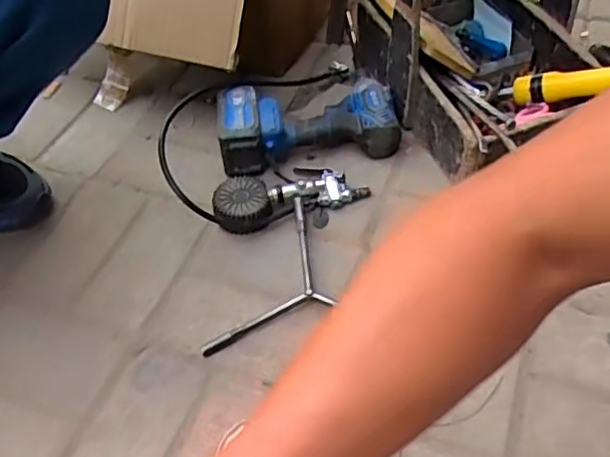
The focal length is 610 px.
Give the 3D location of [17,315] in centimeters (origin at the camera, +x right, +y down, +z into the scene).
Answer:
(-32.9, 9.9, 70.8)

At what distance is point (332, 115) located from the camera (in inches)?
32.99

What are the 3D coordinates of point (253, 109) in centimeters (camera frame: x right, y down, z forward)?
(-6.8, -15.9, 80.3)

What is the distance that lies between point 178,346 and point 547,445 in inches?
15.22

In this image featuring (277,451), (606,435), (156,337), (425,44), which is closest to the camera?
(277,451)

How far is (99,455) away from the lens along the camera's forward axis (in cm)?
60.4

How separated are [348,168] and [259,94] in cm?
16.2

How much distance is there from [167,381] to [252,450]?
0.398 metres

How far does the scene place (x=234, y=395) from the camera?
64.3 cm

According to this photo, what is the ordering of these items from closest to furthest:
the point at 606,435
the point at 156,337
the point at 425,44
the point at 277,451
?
1. the point at 277,451
2. the point at 606,435
3. the point at 156,337
4. the point at 425,44

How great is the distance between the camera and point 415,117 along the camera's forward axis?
0.828 metres

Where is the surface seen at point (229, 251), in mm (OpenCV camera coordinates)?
(-93, 28, 756)

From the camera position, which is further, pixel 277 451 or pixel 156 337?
pixel 156 337

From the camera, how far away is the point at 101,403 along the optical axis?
64.2 cm

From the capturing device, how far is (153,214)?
2.654ft

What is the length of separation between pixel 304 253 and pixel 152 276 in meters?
0.188

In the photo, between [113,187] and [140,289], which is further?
[113,187]

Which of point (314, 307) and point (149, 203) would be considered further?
point (149, 203)

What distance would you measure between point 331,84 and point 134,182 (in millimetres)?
334

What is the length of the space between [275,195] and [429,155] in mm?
219

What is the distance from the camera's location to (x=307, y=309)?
2.244 ft

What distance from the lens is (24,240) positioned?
77.9cm

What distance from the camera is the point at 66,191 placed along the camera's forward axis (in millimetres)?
850
